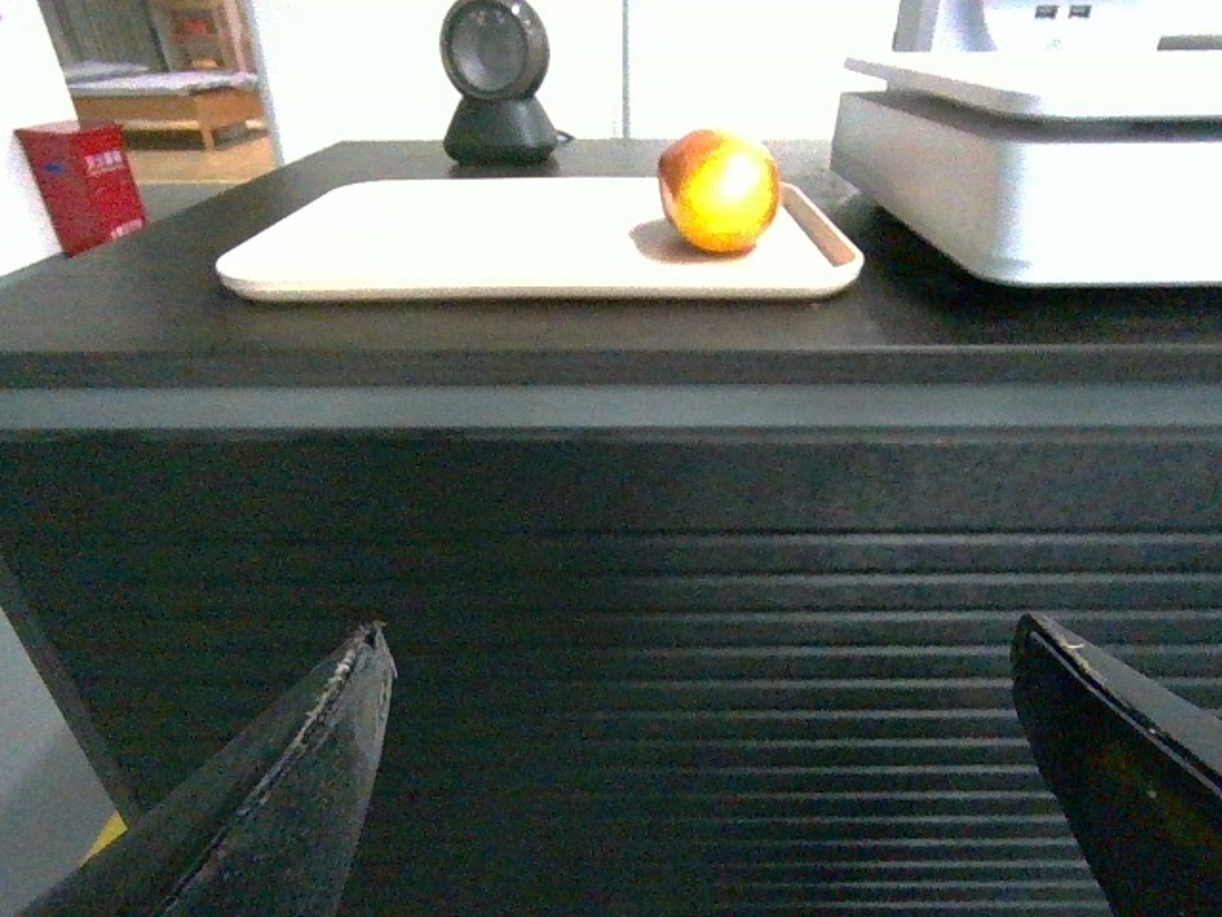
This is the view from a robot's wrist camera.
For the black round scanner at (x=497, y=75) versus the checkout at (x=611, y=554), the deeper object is the black round scanner.
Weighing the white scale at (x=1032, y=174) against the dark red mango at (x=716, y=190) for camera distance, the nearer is the white scale.
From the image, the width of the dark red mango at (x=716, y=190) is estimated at 0.060 metres.
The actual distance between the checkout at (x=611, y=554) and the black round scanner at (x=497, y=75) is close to 0.505 metres.
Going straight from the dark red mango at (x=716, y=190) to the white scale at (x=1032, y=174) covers 0.143 metres.
